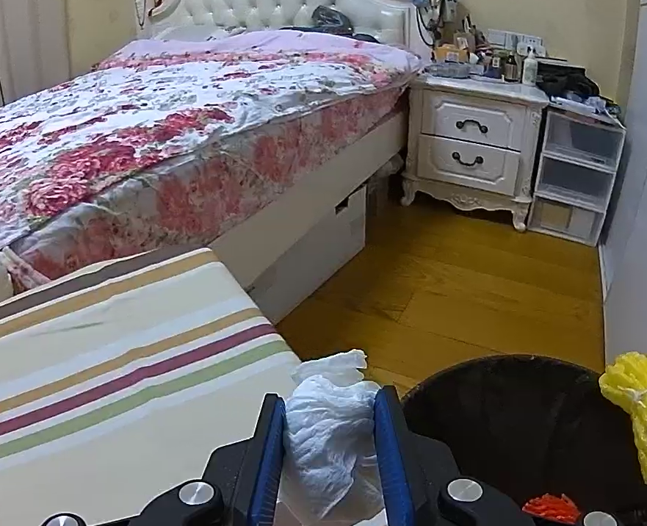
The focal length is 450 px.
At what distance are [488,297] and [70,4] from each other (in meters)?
3.225

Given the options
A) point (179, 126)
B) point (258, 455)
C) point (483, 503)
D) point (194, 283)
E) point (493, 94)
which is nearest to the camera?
point (483, 503)

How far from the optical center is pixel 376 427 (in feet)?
0.358

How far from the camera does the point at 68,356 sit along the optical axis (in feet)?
0.937

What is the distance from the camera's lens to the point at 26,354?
11.27 inches

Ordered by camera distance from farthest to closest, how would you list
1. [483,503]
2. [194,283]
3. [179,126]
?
1. [179,126]
2. [194,283]
3. [483,503]

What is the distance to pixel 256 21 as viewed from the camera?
2114 mm

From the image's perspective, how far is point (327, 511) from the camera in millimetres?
104

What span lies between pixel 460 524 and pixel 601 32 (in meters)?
2.145

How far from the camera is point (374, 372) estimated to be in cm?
111.4

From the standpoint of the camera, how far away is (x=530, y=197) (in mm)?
1643

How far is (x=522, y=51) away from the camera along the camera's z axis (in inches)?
65.94

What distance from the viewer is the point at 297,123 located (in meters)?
1.034

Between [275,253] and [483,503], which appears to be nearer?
[483,503]

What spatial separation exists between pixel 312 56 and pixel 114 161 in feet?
3.330

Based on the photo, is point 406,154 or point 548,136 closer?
point 548,136

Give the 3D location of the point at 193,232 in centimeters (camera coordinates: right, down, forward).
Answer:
(-23.8, -5.8, 80.4)

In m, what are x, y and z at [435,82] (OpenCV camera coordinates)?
(0.418, -0.683, 1.566)

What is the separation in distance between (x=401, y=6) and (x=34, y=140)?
1658 mm

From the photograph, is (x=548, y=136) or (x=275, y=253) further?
(x=548, y=136)

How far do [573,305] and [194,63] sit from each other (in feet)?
5.570

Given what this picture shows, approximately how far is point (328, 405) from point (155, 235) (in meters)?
0.671

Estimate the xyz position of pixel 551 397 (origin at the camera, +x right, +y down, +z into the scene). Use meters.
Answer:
(0.211, 0.121, 0.365)
